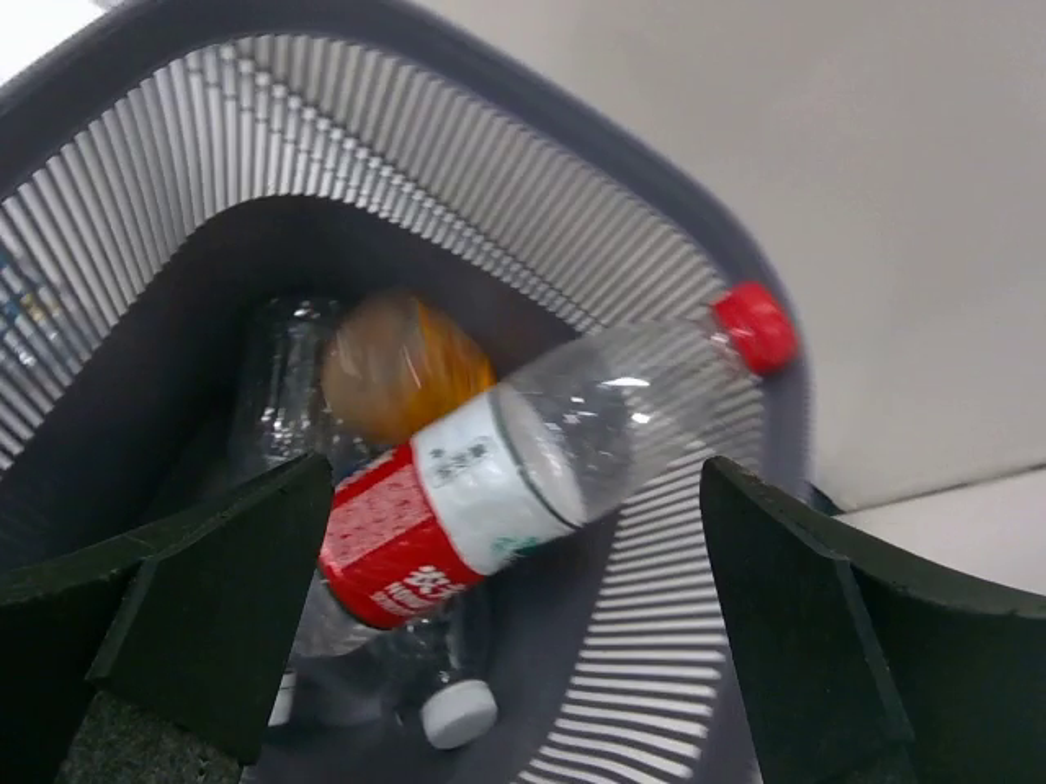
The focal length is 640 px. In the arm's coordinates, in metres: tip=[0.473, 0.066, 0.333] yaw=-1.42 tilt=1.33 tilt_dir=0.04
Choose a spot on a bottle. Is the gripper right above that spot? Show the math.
Bottle: pixel (543, 453)
Where the gripper would land: (404, 548)
Error right in the image ≈ 0.037 m
Error up in the image ≈ 0.030 m
Image right, in the arm's axes = (cos(yaw), sin(yaw)) = (cos(-1.42), sin(-1.42)) = (0.150, -0.989)
Image up, in the arm's axes = (-sin(yaw), cos(yaw)) = (0.989, 0.150)
Move = error right × image right + error up × image up = 0.037 × (0.150, -0.989) + 0.030 × (0.989, 0.150) = (0.035, -0.032) m
Goal = tip + move = (0.473, 0.066) + (0.035, -0.032) = (0.508, 0.034) m
Distance to move = √(0.035² + (-0.032)²) = 0.047 m
Lined up (within 0.02 m)? 0.047 ≥ 0.02, so no
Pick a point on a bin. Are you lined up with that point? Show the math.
Bin: pixel (208, 159)
Where the gripper would land: (404, 548)
Error right in the image ≈ -0.092 m
Error up in the image ≈ 0.126 m
Image right, in the arm's axes = (cos(yaw), sin(yaw)) = (cos(-1.42), sin(-1.42)) = (0.150, -0.989)
Image up, in the arm's axes = (-sin(yaw), cos(yaw)) = (0.989, 0.150)
Move = error right × image right + error up × image up = -0.092 × (0.150, -0.989) + 0.126 × (0.989, 0.150) = (0.111, 0.110) m
Goal = tip + move = (0.473, 0.066) + (0.111, 0.110) = (0.584, 0.176) m
Distance to move = √(0.111² + 0.110²) = 0.156 m
Lined up (within 0.02 m)? 0.156 ≥ 0.02, so no
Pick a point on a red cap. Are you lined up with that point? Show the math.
Red cap: pixel (757, 325)
Where the gripper would land: (404, 548)
Error right in the image ≈ 0.099 m
Error up in the image ≈ 0.071 m
Image right, in the arm's axes = (cos(yaw), sin(yaw)) = (cos(-1.42), sin(-1.42)) = (0.150, -0.989)
Image up, in the arm's axes = (-sin(yaw), cos(yaw)) = (0.989, 0.150)
Move = error right × image right + error up × image up = 0.099 × (0.150, -0.989) + 0.071 × (0.989, 0.150) = (0.085, -0.087) m
Goal = tip + move = (0.473, 0.066) + (0.085, -0.087) = (0.558, -0.021) m
Distance to move = √(0.085² + (-0.087)²) = 0.122 m
Lined up (within 0.02 m)? 0.122 ≥ 0.02, so no
